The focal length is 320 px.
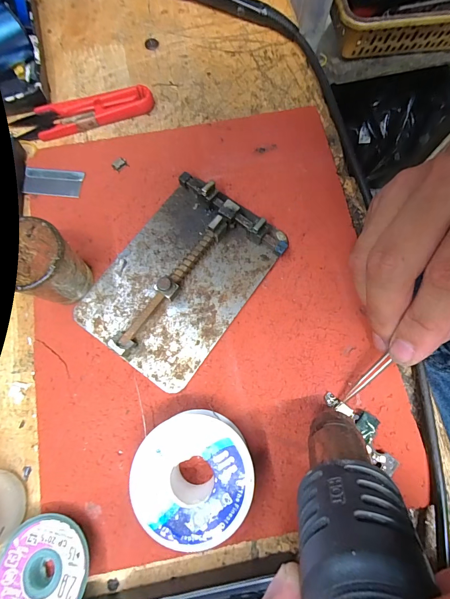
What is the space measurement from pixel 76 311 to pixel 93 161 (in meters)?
0.10

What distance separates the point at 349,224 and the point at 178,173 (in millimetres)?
118

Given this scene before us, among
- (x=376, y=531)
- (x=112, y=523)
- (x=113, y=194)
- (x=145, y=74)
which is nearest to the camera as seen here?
(x=376, y=531)

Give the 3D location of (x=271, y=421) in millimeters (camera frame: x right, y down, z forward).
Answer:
(26, 68, 175)

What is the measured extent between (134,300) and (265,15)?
24.1cm

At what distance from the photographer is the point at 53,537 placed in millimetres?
150

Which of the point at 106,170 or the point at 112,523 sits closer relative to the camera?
the point at 112,523

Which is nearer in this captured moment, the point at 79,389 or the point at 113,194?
the point at 79,389

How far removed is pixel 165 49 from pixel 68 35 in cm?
7.8

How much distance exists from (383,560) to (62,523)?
0.14 metres

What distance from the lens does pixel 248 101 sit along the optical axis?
0.765 ft

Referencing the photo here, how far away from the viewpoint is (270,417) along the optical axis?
0.17 m

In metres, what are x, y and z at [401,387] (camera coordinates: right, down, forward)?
(0.099, 0.050, 0.178)

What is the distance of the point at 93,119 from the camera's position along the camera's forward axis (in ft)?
0.72

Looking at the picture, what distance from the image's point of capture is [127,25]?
0.816 ft

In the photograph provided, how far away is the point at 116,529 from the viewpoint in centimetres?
16.1

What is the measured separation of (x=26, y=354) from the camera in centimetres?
18.7

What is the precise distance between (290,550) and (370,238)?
165 mm

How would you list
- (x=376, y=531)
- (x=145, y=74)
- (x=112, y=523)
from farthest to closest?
(x=145, y=74) > (x=112, y=523) > (x=376, y=531)

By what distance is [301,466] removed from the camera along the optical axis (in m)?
0.17

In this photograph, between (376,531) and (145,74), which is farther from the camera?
(145,74)

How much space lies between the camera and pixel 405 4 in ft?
1.29

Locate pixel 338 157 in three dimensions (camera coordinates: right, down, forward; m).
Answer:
(0.079, -0.100, 0.221)
